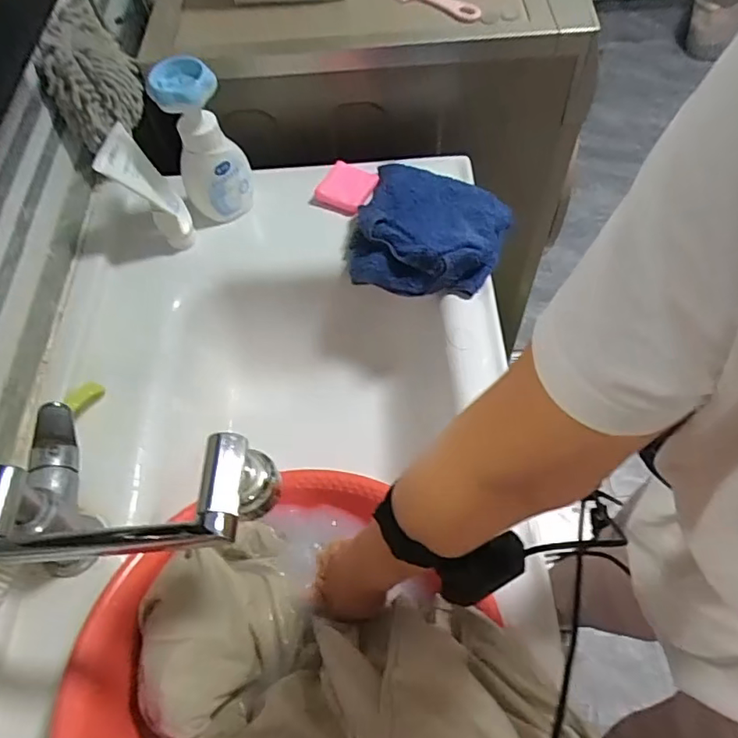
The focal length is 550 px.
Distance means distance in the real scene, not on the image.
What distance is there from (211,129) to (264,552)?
0.477m

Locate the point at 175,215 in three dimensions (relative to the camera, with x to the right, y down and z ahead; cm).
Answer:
(-23.3, -18.5, 66.7)

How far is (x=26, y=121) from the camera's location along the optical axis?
24.46 inches

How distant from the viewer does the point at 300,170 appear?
75.1 cm

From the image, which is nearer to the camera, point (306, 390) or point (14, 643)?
point (14, 643)

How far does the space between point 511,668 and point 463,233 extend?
0.456m

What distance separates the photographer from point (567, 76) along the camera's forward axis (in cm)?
73.9

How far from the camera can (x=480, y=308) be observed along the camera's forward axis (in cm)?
64.9

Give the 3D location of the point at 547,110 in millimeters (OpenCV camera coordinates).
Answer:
(251, -363, 778)

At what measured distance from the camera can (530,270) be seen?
1071mm

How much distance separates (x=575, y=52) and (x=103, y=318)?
685 mm

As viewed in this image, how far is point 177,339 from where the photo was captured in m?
0.694

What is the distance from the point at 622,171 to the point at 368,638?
5.541 feet

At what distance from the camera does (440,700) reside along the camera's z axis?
38.4 cm

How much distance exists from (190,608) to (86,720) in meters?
0.105

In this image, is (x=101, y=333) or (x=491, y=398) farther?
(x=101, y=333)

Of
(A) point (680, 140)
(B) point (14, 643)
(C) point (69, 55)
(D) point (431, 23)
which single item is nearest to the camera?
(A) point (680, 140)

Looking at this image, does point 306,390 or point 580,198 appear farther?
point 580,198

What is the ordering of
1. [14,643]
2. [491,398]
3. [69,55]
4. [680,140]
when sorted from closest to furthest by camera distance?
[680,140] → [491,398] → [14,643] → [69,55]

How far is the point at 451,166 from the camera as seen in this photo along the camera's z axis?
0.762 m

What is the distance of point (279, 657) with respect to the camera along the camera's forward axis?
52.6 centimetres

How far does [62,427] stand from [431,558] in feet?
1.112

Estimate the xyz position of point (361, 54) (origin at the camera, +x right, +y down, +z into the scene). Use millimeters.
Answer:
(-9, -401, 707)
